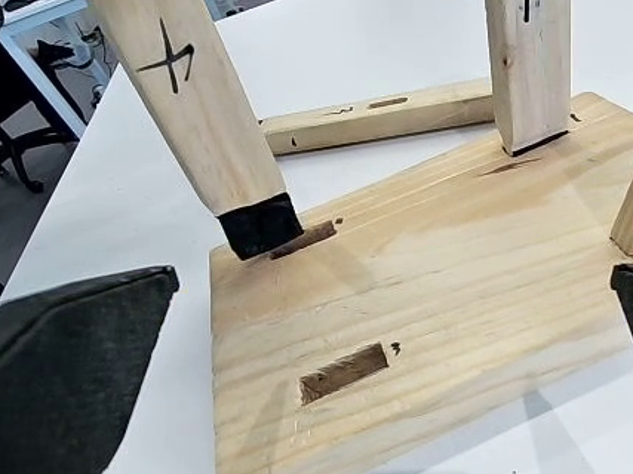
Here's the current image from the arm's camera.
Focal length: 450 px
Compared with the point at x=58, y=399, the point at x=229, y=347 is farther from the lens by 13.0 centimetres.
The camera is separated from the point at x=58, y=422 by 7.0 centimetres.
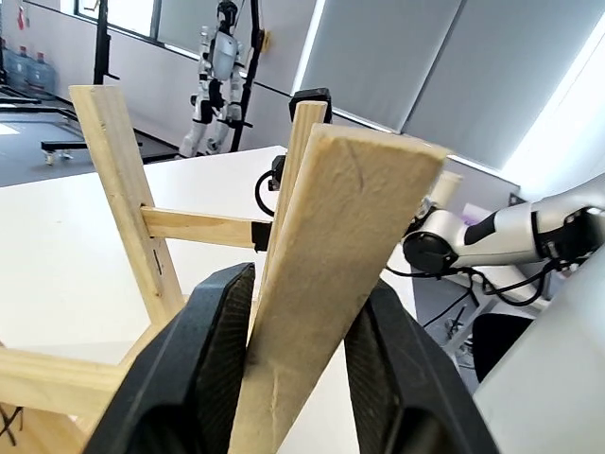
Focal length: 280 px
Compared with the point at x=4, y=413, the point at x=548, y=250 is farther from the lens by 15.9 centimetres.
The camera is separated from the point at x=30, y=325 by 26.9 centimetres.
